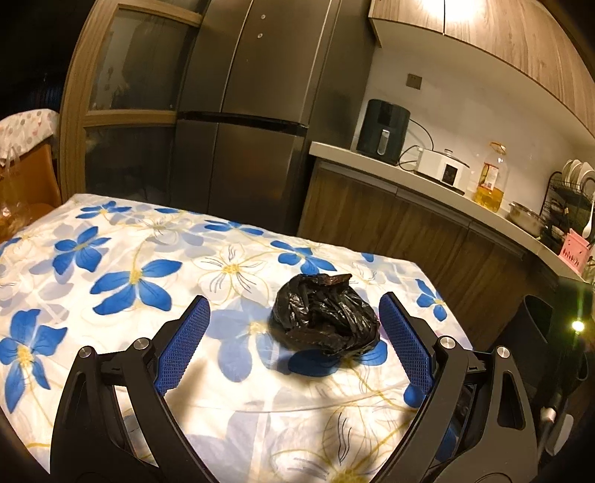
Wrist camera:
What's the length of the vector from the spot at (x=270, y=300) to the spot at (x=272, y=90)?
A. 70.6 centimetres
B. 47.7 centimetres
A
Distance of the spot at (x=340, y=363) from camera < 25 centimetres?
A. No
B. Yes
B
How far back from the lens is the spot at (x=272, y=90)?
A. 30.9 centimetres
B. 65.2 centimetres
B
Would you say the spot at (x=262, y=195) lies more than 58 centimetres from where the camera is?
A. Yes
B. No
A
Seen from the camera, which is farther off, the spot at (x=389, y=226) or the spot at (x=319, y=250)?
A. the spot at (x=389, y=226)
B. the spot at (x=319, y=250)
A
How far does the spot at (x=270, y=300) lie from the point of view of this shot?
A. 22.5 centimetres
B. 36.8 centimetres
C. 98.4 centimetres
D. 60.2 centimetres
A
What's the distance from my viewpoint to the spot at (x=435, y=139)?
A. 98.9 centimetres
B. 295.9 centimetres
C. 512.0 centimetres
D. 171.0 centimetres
A
